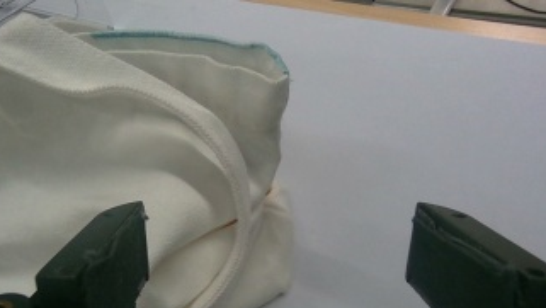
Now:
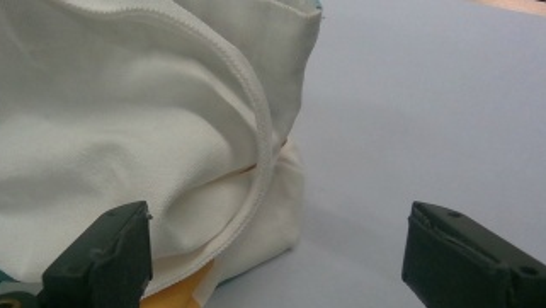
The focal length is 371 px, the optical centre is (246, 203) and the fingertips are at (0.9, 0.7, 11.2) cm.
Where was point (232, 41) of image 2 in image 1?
[207, 105]
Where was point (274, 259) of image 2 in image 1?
[267, 305]
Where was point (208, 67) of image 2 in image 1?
[189, 128]
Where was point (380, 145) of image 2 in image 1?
[367, 182]
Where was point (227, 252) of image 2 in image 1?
[217, 303]
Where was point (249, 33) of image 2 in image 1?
[223, 96]
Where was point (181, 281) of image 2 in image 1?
out of view
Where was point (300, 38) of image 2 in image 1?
[270, 100]
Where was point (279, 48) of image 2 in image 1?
[252, 109]
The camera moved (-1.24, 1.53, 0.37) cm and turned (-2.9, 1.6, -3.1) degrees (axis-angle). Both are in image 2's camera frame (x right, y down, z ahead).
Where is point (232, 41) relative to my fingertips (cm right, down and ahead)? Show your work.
Same point in image 1: (207, 105)
Lens distortion: small
Corrected for the turn = (207, 105) rotated by (2.9, -1.6, 3.1) degrees = (202, 82)
Disparity in y = 82 - 41 = 41 px
Pixels from centre = 82 - 203 = -121 px
Depth = (focal length · move down - pixels from centre · move ahead) / disparity = (371 · 1.53 - (-121) · 0.37) / 41 = (567.63 - (-44.77)) / 41 = 612.4 / 41 = 14.9 cm
Right of the camera = (x - centre x) · depth / focal length = (232 - 246) · 14.9 / 371 = -0.6 cm
Down from the camera = (y - centre y) · depth / focal length = (41 - 203) · 14.9 / 371 = -6.5 cm
From the fingertips = (right, down, depth) - fingertips = (-0.6, -6.5, 14.9) - (0.9, 0.7, 11.2) = (-1.5, -7.2, 3.7) cm
Between the fingers? no
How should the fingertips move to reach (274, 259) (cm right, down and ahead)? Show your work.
Same point in image 1: (267, 305)
Lens distortion: small
Corrected for the turn = (267, 305) rotated by (2.9, -1.6, 3.1) degrees = (251, 286)
Disparity in y = 286 - 259 = 27 px
Pixels from centre = 286 - 203 = 83 px
Depth = (focal length · move down - pixels from centre · move ahead) / disparity = (371 · 1.53 - 83 · 0.37) / 27 = (567.63 - 30.71) / 27 = 536.92 / 27 = 19.9 cm
Right of the camera = (x - centre x) · depth / focal length = (274 - 246) · 19.9 / 371 = 1.5 cm
Down from the camera = (y - centre y) · depth / focal length = (259 - 203) · 19.9 / 371 = 3.0 cm
From the fingertips = (right, down, depth) - fingertips = (1.5, 3.0, 19.9) - (0.9, 0.7, 11.2) = (0.6, 2.3, 8.7) cm
Between the fingers? no
